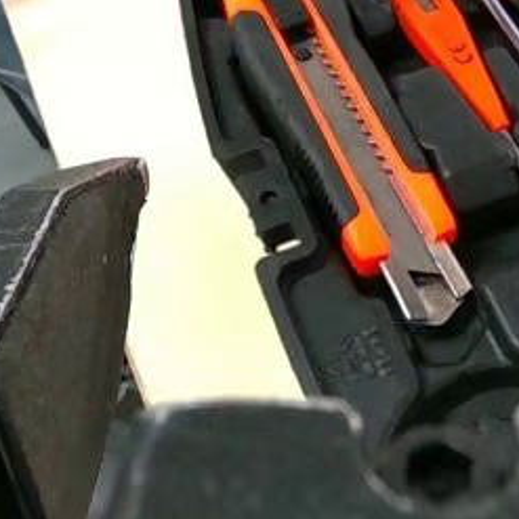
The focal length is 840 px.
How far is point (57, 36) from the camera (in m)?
0.313
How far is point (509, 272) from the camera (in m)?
0.209
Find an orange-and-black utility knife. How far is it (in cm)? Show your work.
Location: (312, 80)
Opposite edges: (293, 153), (392, 103)
Apparent size = √((392 - 293)² + (153 - 103)²) = 111 px
Real size ≈ 3.2 cm
Depth = focal length × real size / apparent size = 840 × 3.2 / 111 = 24.2 cm
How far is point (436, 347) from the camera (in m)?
0.202
